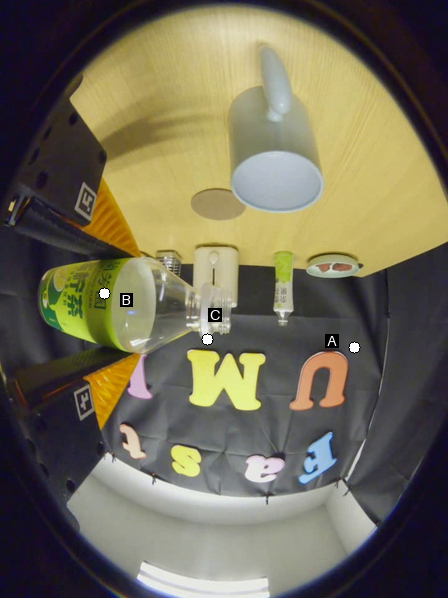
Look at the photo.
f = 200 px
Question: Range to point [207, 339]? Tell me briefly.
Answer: 0.812 metres.

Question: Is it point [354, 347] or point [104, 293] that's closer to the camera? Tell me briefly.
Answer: Going with point [104, 293].

